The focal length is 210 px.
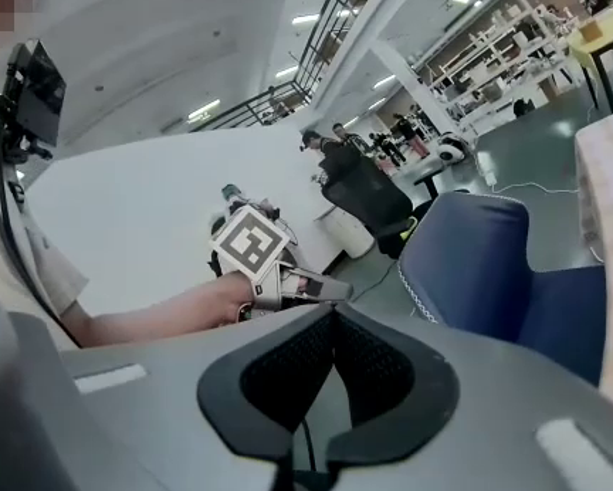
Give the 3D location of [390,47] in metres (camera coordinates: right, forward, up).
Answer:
(1.365, 2.422, 3.270)

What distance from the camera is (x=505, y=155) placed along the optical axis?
163.8cm

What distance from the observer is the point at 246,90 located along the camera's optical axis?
218.13 inches

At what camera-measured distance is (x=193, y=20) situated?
9.153 ft

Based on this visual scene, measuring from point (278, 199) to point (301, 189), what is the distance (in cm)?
36.7

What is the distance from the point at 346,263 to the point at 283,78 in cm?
563.9

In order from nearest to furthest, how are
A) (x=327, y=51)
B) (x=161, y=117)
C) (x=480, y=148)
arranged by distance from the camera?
(x=480, y=148) → (x=327, y=51) → (x=161, y=117)

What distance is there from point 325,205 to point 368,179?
1661 millimetres

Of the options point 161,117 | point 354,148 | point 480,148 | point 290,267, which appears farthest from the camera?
point 161,117

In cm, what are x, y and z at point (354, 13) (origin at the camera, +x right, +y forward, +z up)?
(76.5, 242.4, 421.6)

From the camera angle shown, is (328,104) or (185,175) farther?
(328,104)

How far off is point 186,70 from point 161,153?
3890 millimetres

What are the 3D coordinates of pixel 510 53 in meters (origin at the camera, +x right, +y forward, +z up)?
(2.895, 1.407, 2.594)

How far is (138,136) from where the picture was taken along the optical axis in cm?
520.6

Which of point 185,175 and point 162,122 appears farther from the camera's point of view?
point 162,122

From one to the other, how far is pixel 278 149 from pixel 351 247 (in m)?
1.733

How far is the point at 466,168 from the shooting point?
223.0 cm

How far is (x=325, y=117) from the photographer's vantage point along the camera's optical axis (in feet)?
15.208

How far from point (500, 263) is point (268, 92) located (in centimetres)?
567.2

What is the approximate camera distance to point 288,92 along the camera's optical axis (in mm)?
4700

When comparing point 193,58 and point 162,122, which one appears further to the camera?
point 162,122

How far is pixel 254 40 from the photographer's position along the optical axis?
386.5 centimetres

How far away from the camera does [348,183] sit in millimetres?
1344
